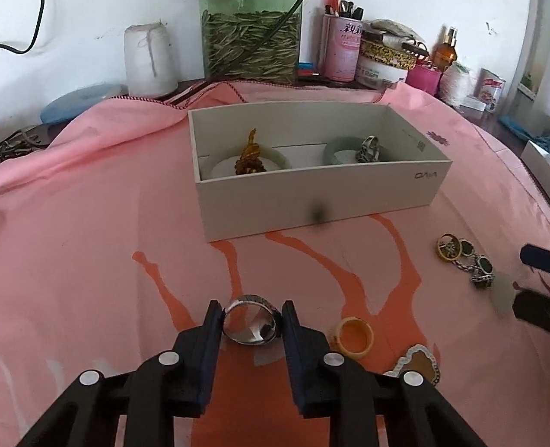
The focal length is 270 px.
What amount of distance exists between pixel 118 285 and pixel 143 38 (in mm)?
312

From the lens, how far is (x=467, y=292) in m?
0.145

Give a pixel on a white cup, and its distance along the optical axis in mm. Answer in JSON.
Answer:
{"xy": [149, 58], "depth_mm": 273}

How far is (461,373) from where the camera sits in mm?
108

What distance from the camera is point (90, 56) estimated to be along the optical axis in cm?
27.8

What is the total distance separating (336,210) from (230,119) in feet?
0.356

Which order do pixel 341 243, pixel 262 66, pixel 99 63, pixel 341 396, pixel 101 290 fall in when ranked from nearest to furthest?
pixel 341 396, pixel 101 290, pixel 341 243, pixel 262 66, pixel 99 63

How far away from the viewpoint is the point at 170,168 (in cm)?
20.5

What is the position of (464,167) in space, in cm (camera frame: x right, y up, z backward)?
(23.0, 7.1, -25.6)

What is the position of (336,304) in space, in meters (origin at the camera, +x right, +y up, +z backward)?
(0.034, -0.043, -0.137)

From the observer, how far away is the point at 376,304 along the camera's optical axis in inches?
5.44

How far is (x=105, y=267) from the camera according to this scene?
139mm

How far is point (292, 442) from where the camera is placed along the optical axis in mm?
87

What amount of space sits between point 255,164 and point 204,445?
0.171 metres

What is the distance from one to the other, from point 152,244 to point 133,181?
0.072 meters

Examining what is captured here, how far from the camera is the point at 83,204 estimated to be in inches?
6.80

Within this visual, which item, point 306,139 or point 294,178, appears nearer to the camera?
point 294,178

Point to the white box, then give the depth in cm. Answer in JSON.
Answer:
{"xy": [316, 203], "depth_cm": 16.0}

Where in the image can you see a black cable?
(41, 11)

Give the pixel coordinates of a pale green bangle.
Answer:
(339, 146)

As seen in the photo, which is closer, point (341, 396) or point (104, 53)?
point (341, 396)

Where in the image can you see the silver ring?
[251,326]

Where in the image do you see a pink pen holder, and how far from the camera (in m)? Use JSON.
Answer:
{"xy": [342, 49], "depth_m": 0.350}
